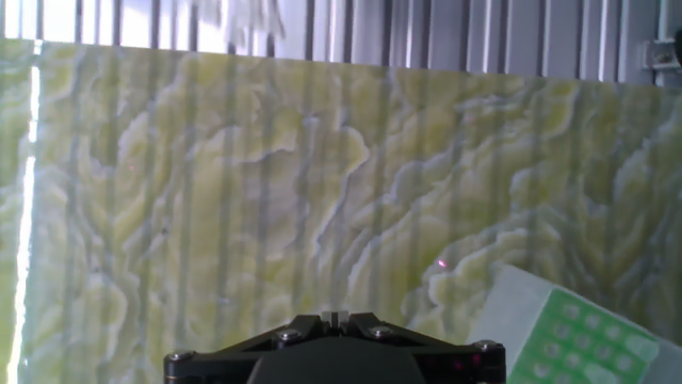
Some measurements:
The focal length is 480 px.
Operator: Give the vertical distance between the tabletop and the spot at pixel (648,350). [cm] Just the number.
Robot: 14.5
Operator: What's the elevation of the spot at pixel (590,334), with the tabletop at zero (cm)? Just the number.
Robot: 13.6
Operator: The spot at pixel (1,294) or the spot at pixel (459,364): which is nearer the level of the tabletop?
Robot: spot at pixel (1,294)
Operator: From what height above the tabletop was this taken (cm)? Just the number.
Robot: 50.1
